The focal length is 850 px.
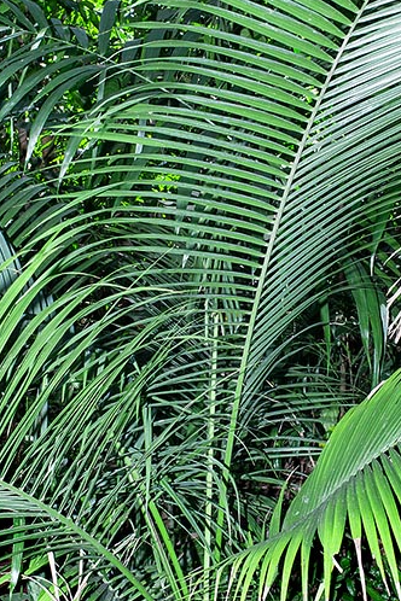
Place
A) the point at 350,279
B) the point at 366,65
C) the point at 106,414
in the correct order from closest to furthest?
the point at 366,65 < the point at 106,414 < the point at 350,279

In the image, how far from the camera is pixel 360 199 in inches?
48.4

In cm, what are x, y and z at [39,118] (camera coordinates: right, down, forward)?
(-28, -31, 148)

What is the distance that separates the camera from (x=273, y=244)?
4.07 feet

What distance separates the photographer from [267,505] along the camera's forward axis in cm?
166

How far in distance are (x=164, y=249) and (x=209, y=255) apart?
0.08 metres

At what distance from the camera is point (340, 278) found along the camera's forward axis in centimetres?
177

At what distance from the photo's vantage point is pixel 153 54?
5.30 feet

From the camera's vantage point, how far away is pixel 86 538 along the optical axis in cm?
127

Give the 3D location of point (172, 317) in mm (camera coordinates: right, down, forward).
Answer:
(-48, 30, 1448)

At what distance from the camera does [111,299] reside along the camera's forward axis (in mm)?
1218

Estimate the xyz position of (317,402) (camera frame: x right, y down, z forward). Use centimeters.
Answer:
(23, 20, 164)

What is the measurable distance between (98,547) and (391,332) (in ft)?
2.60

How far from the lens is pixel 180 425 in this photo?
4.86 feet

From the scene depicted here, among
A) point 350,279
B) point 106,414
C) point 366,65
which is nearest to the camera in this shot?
point 366,65

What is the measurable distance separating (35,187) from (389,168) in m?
0.79

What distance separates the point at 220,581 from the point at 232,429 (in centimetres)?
29

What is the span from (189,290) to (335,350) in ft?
2.42

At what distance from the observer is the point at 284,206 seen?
1.21 meters

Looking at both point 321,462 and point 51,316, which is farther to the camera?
point 51,316

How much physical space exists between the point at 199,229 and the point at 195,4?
303 millimetres

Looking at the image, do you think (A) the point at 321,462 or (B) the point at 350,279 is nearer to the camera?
(A) the point at 321,462

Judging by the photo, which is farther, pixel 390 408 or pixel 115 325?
pixel 115 325
